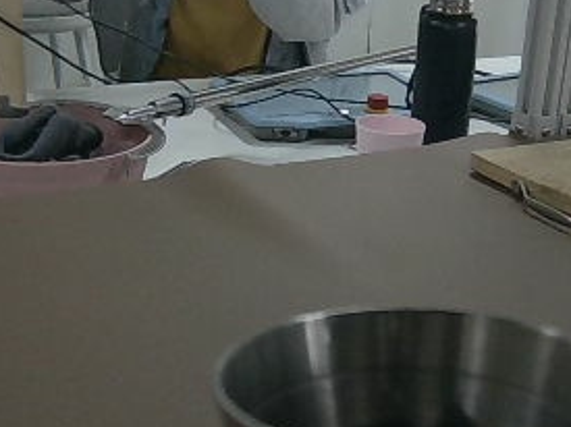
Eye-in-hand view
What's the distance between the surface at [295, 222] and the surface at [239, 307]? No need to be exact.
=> 6 inches
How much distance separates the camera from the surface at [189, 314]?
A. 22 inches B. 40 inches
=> A.
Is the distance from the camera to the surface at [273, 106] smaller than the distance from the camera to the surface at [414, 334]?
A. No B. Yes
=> A.
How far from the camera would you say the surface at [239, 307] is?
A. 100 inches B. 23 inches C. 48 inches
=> B.
